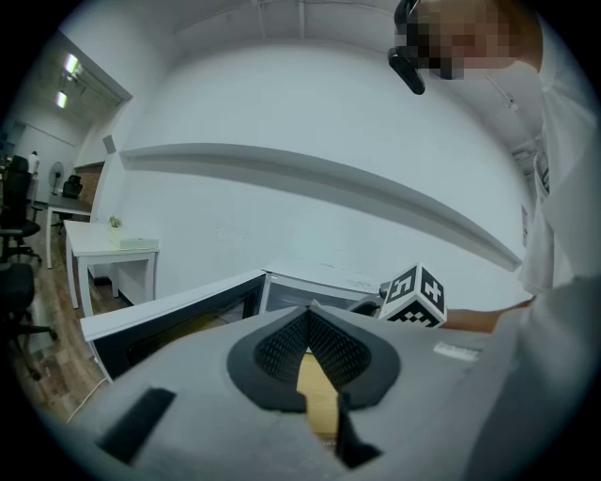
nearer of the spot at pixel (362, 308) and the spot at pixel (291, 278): The spot at pixel (362, 308)
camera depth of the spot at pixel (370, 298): 25.3 cm
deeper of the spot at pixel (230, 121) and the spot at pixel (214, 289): The spot at pixel (230, 121)
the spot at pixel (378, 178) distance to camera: 61.5 cm
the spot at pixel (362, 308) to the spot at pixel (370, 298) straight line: 2.7 cm
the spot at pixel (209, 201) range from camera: 78.0 cm
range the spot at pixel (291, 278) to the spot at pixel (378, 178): 61.8 cm
